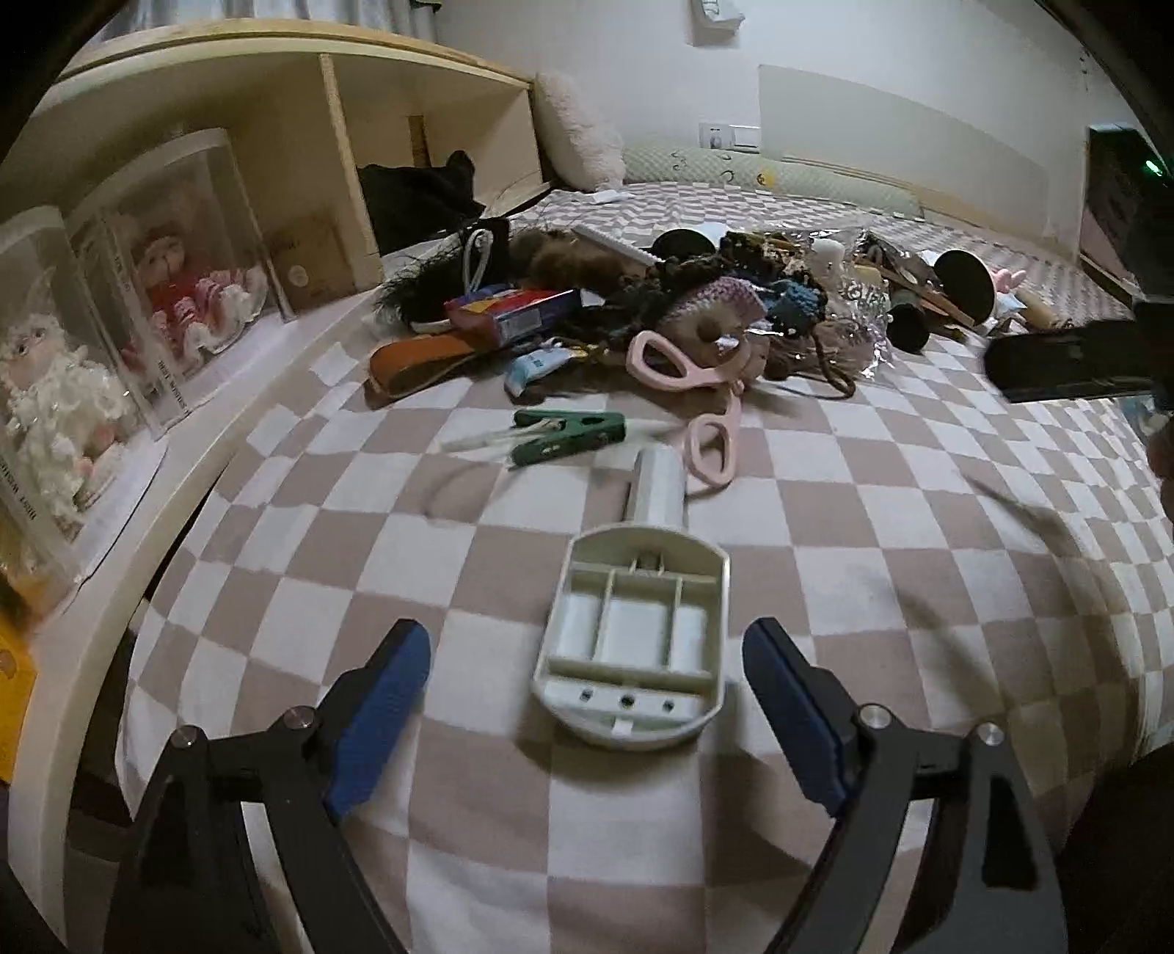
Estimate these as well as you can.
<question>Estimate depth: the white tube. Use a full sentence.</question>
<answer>The white tube has a depth from the camera of 6.3 inches.</answer>
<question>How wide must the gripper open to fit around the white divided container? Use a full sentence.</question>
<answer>A gripper closing on the white divided container needs an opening of about 1.9 inches.</answer>
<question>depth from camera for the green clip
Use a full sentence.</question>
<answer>Looking through the camera, the green clip is about 7.7 inches away.</answer>
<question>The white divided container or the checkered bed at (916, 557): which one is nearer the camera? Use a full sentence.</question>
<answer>Looking at the white divided container and the checkered bed, the camera sits closer to the white divided container.</answer>
